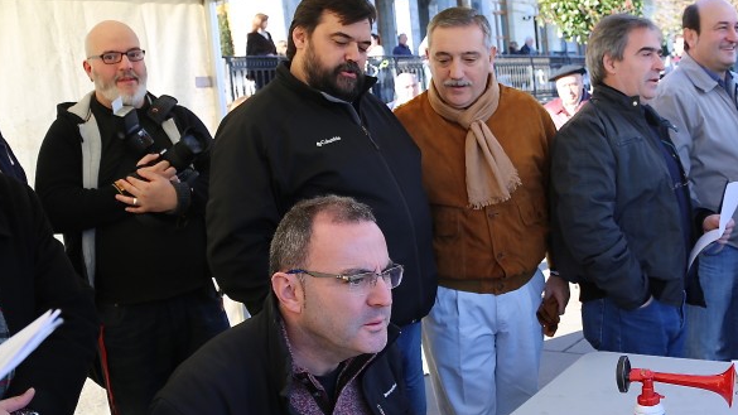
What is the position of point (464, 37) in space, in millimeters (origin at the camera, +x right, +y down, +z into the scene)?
(368, -652, 3201)

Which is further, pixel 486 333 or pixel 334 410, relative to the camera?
pixel 486 333

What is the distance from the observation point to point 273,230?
281cm

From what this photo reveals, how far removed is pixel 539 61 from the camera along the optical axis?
2333 centimetres

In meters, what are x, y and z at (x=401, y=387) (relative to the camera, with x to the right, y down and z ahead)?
(0.09, 0.47, 2.17)

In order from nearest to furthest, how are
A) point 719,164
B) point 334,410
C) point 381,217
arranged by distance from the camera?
point 334,410, point 381,217, point 719,164

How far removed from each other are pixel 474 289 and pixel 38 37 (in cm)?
258

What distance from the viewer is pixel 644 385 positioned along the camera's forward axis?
1.73 m

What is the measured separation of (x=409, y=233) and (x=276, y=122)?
0.59 meters

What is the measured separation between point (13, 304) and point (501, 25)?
33089mm

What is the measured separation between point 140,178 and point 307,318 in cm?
152

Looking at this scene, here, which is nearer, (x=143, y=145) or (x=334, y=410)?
(x=334, y=410)

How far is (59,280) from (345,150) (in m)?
1.02

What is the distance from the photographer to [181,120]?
138 inches

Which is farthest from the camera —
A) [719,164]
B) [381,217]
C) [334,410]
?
[719,164]

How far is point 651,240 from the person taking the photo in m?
3.10

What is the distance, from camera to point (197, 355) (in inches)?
73.5

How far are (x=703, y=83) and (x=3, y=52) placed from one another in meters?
3.29

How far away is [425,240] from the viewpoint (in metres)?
3.03

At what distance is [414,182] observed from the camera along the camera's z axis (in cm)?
306

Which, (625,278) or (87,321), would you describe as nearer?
(87,321)

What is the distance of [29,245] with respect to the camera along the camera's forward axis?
7.08 ft

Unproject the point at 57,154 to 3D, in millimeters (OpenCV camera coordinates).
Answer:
(-1150, -197, 3269)
